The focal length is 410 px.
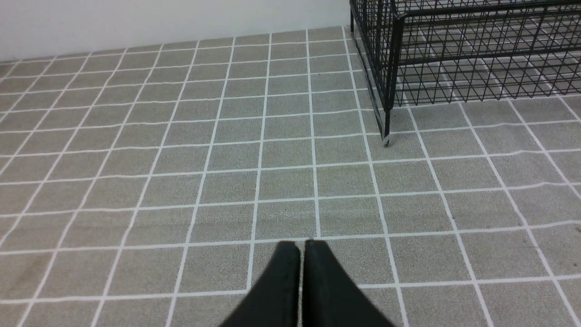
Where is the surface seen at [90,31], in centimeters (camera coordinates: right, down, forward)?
(-29.7, -20.1, 60.5)

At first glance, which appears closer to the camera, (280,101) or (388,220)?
(388,220)

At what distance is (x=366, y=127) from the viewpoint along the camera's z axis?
42.4cm

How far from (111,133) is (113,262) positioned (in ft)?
0.61

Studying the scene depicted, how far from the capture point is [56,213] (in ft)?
1.22

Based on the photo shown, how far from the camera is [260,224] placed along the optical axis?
33.9cm

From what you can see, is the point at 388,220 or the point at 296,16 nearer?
the point at 388,220

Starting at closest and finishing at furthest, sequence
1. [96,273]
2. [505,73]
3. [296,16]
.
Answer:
[96,273] → [505,73] → [296,16]

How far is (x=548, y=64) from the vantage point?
0.47 metres

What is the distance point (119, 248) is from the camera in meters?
0.33

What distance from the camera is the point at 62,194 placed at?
15.33 inches

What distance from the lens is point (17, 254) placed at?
1.111 feet

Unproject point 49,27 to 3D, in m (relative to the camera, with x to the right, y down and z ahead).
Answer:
(-0.353, -0.204, 0.598)

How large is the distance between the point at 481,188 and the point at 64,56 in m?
0.59

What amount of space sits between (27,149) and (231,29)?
31.9 centimetres

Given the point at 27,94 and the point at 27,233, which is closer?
the point at 27,233

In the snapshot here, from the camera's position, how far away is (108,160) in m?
0.42

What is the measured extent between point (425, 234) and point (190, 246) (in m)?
0.18

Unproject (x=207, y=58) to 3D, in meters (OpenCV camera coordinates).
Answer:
(-0.118, -0.152, 0.570)

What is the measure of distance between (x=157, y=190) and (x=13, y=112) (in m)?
0.27

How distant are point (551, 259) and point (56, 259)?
0.38 m

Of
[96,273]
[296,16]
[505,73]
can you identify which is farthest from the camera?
[296,16]

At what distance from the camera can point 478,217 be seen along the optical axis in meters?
0.33
